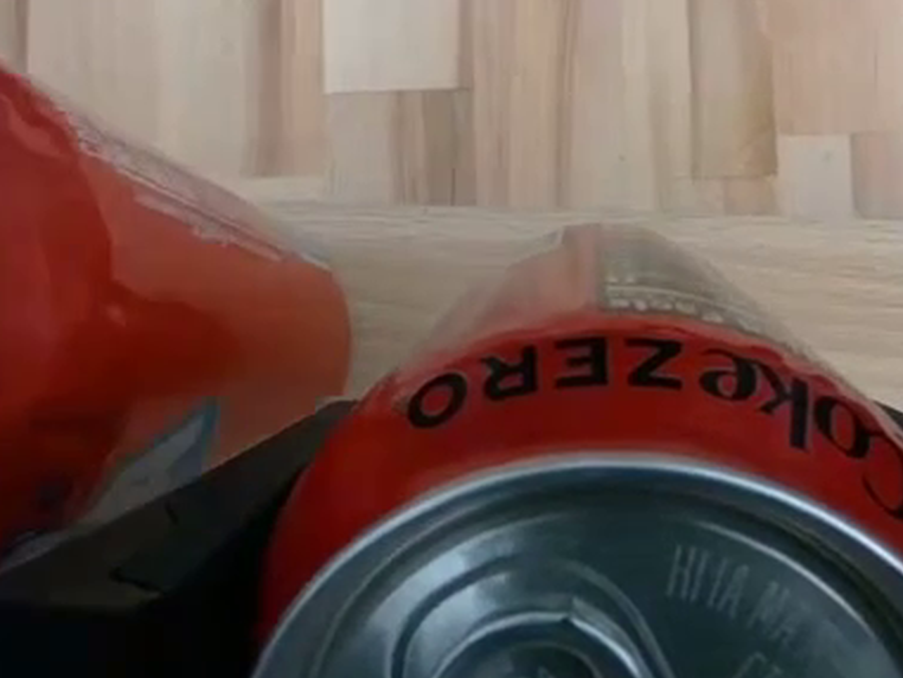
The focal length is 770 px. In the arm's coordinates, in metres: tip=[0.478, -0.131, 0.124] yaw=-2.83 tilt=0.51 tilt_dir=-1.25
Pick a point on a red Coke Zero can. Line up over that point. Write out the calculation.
Red Coke Zero can: at (629, 484)
Going straight down, the gripper lands at: (610, 427)
Offset right in the picture ≈ -0.003 m
Offset up in the picture ≈ -0.003 m
Picture right, in the arm's axes = (cos(yaw), sin(yaw)) = (cos(-2.83), sin(-2.83)) = (-0.952, -0.307)
Picture up, in the arm's axes = (-sin(yaw), cos(yaw)) = (0.307, -0.952)
Move = offset right × picture right + offset up × picture up = -0.003 × (-0.952, -0.307) + (-0.003) × (0.307, -0.952) = (0.002, 0.004) m
Target = tip + move = (0.478, -0.131) + (0.002, 0.004) = (0.480, -0.127) m
Distance to move = √(0.002² + 0.004²) = 0.004 m
Lined up before moving (within 0.02 m)? 0.004 < 0.02, so yes
